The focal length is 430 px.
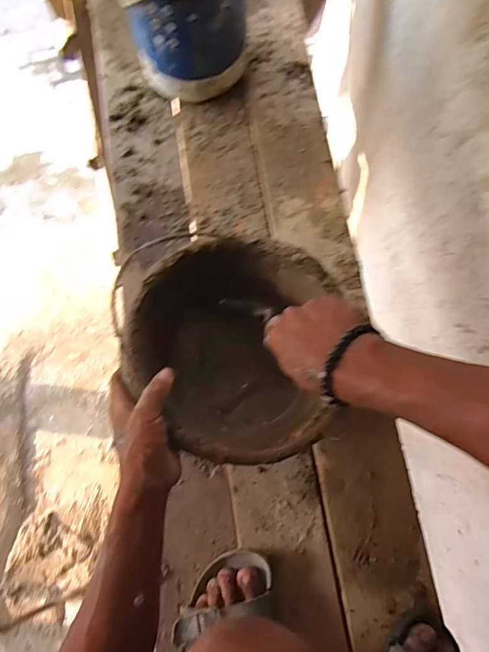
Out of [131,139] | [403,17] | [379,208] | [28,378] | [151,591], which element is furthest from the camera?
[28,378]

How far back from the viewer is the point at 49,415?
2605 mm

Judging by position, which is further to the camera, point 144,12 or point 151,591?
point 144,12

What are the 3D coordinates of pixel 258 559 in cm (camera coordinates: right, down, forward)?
(1.7, 29.1, 52.3)

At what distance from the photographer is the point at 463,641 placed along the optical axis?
3.802 ft

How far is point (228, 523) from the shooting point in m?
0.56

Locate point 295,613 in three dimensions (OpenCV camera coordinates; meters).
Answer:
(0.062, 0.356, 0.518)

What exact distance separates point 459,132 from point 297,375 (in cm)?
73.4

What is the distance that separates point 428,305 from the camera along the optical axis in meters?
1.10

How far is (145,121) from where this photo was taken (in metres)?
0.72

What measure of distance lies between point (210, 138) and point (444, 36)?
1.644 ft

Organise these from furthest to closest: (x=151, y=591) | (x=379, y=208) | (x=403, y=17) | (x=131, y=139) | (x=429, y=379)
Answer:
(x=379, y=208) > (x=403, y=17) > (x=131, y=139) > (x=151, y=591) > (x=429, y=379)

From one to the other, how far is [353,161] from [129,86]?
0.82 metres

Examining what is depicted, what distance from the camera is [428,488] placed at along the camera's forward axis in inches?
48.04

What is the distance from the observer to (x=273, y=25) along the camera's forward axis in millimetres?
764

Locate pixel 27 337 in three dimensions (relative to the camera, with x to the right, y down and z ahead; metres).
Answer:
(-1.350, 0.077, 2.619)

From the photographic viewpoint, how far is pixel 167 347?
0.53m

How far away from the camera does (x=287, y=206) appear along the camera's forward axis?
0.68 metres

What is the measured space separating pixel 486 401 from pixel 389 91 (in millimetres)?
1049

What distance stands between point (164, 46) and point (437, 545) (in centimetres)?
133.3

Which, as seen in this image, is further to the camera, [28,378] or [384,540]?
[28,378]

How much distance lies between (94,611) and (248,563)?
222mm

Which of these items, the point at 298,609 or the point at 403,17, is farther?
the point at 403,17
